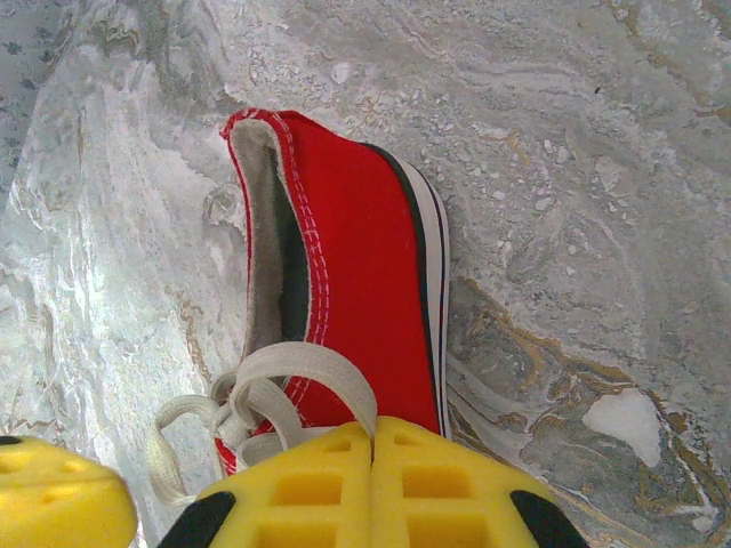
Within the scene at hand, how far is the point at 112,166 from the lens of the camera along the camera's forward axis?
0.321m

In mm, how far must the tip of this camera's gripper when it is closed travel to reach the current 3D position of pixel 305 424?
19

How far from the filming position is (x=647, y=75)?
5.34 inches

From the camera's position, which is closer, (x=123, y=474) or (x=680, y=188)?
(x=680, y=188)

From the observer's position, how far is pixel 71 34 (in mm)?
383

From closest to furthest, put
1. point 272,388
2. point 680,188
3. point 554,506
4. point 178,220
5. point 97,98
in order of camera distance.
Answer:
point 554,506 < point 272,388 < point 680,188 < point 178,220 < point 97,98

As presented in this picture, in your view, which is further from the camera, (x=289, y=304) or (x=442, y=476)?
(x=289, y=304)

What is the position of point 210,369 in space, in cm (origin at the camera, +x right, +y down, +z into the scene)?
(-8.4, 5.1, 23.8)

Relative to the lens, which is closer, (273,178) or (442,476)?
(442,476)

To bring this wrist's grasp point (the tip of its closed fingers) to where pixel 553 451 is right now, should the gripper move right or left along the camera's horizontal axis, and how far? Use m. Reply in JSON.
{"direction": "right", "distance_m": 0.058}

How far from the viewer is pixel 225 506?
0.061 metres

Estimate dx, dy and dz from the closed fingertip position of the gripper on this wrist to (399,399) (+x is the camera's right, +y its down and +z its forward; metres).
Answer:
(0.008, 0.001, 0.036)

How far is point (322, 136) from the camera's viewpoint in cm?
13.6

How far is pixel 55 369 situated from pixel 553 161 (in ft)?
1.240

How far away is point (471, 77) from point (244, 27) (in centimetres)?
14.9

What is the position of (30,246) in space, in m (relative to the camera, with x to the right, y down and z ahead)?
(-0.299, -0.025, 0.392)

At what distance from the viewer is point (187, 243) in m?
0.260

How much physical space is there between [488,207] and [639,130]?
0.051 metres

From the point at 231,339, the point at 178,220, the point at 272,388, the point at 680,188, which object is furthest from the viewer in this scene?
the point at 178,220

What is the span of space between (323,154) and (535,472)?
12.1 cm

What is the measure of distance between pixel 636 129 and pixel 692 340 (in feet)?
0.213

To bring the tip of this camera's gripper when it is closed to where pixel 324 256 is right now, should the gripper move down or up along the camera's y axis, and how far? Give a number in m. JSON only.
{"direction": "up", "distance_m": 0.041}

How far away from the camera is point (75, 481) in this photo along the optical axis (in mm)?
103

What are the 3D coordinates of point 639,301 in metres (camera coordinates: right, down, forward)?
(0.081, 0.008, 0.131)

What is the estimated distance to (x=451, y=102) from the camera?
6.78 inches

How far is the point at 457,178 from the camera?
168 millimetres

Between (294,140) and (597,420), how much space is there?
0.124m
